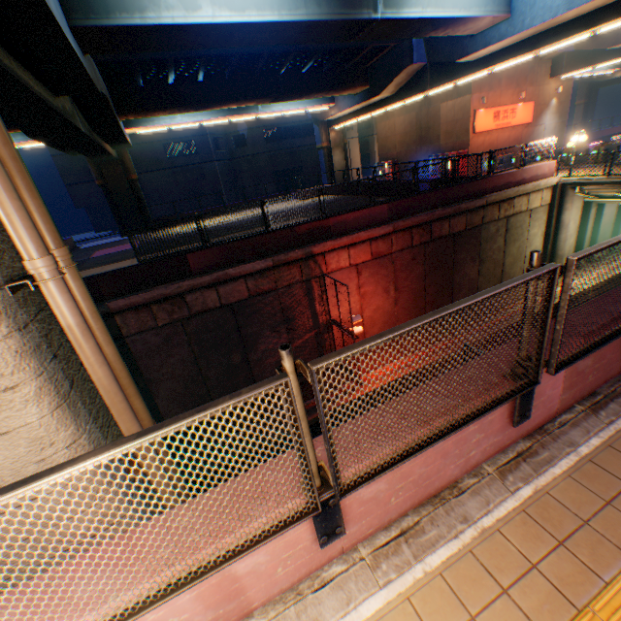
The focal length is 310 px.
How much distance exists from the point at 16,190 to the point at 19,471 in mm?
2540

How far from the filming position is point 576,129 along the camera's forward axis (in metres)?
50.2

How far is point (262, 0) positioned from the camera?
33.6 ft

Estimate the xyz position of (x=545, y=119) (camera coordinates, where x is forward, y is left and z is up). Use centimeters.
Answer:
(2753, -2086, 1691)

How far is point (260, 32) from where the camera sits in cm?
1113

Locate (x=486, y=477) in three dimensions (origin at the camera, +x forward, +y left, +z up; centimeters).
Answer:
(327, -185, -176)

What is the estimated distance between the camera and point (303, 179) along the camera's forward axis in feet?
150

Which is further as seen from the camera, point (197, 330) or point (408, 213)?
point (408, 213)

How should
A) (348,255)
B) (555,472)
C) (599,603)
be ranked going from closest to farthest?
(599,603), (555,472), (348,255)

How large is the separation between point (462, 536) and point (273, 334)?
11483mm

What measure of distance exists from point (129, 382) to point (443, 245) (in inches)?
635

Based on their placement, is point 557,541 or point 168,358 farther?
point 168,358

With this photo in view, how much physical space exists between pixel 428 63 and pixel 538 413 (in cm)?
2234

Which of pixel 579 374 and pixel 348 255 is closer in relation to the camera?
pixel 579 374

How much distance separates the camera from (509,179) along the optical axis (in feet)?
56.0

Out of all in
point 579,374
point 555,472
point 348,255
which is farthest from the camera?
point 348,255

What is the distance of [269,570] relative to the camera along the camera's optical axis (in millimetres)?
2504

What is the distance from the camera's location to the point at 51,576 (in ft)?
7.15

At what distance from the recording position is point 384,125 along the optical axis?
107 ft

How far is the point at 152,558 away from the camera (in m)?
2.18

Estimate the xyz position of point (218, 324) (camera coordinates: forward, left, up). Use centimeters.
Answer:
(1270, 375, -58)

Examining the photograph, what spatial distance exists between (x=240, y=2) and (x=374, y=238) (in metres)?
9.48

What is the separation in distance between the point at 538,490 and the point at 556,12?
1864cm
